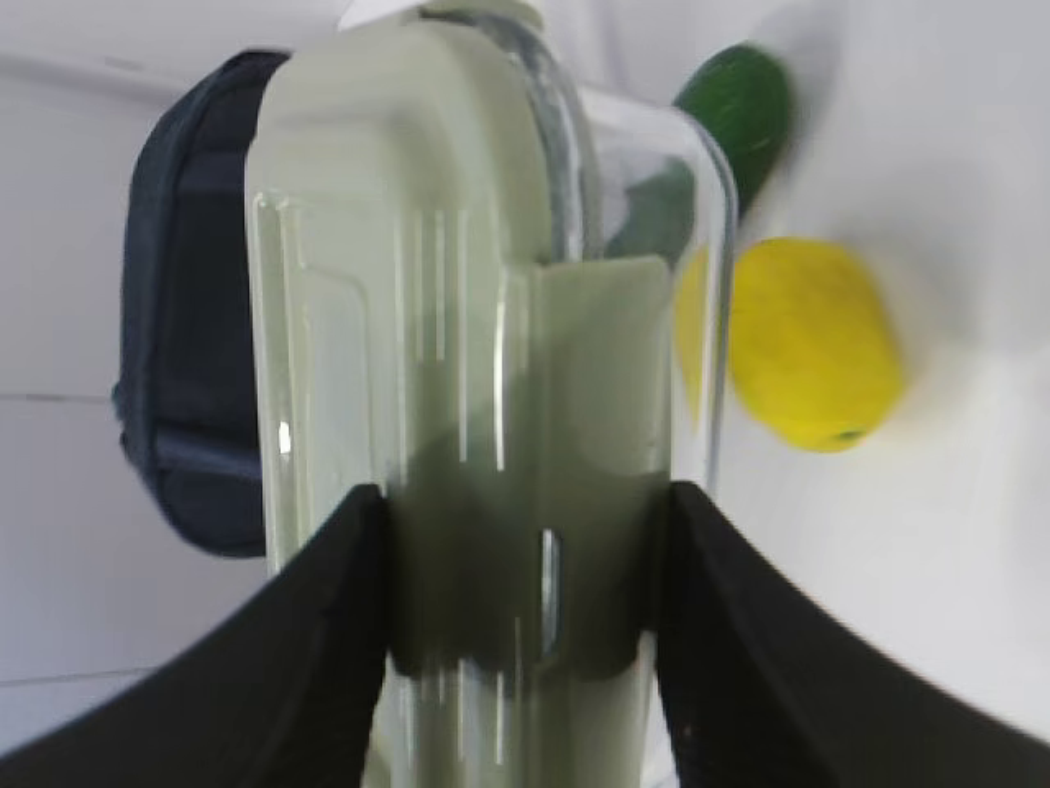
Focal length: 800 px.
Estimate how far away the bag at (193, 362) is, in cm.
29.5
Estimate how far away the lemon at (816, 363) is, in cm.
23.1
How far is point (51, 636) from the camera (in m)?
1.052
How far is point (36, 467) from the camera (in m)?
0.993
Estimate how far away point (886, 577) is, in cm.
24.3
